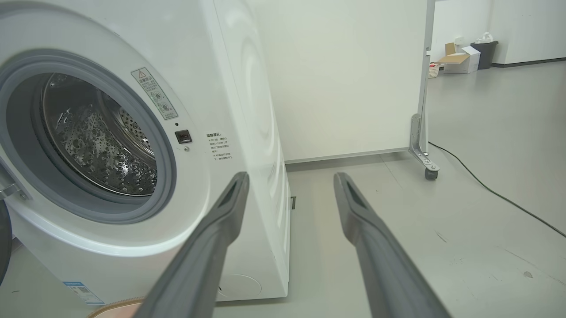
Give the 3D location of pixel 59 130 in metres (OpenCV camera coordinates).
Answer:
(-0.482, -0.059, 0.444)

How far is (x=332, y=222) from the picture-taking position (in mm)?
726

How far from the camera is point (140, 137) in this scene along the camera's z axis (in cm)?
70.8

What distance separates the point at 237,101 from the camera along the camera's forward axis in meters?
0.316

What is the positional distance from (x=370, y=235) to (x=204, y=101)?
0.274 metres

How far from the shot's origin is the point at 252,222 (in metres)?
0.388

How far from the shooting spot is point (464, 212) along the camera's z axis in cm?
66.3

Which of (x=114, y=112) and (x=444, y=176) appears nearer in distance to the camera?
(x=114, y=112)

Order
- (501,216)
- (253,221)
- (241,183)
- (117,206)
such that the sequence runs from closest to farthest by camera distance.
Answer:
(241,183) → (253,221) → (117,206) → (501,216)

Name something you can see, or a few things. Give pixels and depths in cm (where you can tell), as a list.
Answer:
- white washing machine (247, 88)
- bin (483, 53): 218.3 cm
- caster (431, 173): 80.9 cm
- black cable (507, 200)

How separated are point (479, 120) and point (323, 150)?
3.253ft

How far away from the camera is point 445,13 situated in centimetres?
220.2

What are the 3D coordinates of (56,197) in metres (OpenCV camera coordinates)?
(-0.439, 0.078, 0.397)

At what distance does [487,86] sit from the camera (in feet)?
5.595

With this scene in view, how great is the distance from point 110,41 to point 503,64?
3319 millimetres

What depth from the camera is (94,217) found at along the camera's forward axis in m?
0.418

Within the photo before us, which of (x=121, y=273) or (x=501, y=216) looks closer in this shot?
(x=121, y=273)

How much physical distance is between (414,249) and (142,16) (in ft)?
2.483
